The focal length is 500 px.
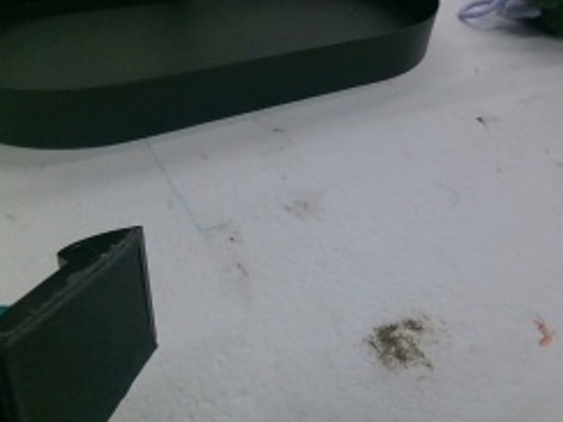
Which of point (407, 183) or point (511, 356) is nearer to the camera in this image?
point (511, 356)

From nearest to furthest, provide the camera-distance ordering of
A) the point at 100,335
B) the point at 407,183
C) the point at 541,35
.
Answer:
1. the point at 100,335
2. the point at 407,183
3. the point at 541,35

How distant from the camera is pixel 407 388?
159 mm

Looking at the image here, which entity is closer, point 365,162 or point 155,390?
point 155,390

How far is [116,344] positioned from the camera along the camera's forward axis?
83mm

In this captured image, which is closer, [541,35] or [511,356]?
[511,356]

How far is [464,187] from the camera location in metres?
0.23

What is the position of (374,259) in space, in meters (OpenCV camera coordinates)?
(0.038, 0.019, 0.197)

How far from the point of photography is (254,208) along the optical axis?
0.21 meters

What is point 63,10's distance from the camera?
0.33m

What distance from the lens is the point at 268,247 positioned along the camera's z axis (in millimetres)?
200

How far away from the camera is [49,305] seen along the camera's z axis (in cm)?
6.7

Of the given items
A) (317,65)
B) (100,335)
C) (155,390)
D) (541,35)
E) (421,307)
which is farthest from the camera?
(541,35)

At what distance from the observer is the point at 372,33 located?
337mm

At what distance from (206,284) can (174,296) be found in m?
0.01

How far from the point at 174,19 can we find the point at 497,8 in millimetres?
238

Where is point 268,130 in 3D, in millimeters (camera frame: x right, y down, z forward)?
(-6, -41, 255)

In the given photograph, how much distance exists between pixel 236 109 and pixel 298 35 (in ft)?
0.33

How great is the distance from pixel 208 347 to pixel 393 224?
9.3 cm

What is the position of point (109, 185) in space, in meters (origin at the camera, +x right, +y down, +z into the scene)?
(-0.072, -0.011, 0.221)

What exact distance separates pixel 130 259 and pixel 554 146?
24.8 cm

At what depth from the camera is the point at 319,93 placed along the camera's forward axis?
0.910ft

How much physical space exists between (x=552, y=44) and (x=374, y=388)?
0.31 meters
